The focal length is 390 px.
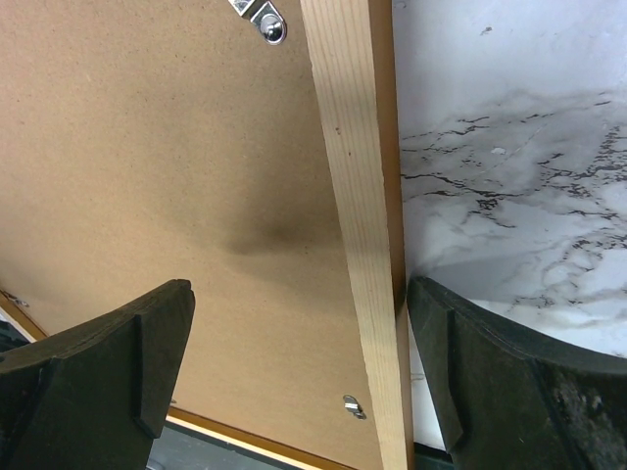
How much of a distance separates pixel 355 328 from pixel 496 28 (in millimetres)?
128

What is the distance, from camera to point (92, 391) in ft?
0.269

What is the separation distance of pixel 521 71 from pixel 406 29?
3.0 cm

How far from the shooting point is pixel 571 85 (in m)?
0.090

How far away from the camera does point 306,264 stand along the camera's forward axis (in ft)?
0.526

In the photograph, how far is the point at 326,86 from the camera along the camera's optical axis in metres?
0.097

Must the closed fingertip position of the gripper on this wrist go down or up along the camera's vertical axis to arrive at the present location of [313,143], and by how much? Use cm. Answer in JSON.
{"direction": "up", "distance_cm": 5.0}

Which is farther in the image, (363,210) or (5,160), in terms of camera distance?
(5,160)

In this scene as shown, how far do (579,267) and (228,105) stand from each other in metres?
0.125

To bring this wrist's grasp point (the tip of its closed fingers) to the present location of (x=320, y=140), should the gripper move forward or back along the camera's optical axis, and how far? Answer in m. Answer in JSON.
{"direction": "back", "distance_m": 0.028}

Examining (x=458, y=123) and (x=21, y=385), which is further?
(x=458, y=123)

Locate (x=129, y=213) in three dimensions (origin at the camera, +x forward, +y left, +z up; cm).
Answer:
(18.5, 9.0, 1.1)

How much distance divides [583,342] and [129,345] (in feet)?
0.501

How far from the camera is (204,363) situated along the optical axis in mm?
262

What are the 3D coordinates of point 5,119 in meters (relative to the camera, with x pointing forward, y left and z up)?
(0.175, 0.143, 0.054)

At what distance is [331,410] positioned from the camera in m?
0.238

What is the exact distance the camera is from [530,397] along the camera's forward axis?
2.64 inches

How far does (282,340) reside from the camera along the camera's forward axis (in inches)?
8.09

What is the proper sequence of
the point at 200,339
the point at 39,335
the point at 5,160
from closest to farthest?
the point at 5,160, the point at 200,339, the point at 39,335

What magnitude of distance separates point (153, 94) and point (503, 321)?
0.133 m

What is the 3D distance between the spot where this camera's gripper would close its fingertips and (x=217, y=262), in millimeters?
53

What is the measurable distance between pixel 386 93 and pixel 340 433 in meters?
0.228

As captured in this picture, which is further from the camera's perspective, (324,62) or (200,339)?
(200,339)

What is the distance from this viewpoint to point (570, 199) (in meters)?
0.108

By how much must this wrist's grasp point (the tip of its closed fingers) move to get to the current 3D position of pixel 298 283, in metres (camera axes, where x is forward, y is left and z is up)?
(0.021, 0.002, -0.001)

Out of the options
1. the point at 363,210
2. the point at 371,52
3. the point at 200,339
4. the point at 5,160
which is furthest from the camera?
the point at 200,339

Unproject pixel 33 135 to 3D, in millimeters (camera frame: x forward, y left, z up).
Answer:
(175, 130, 47)
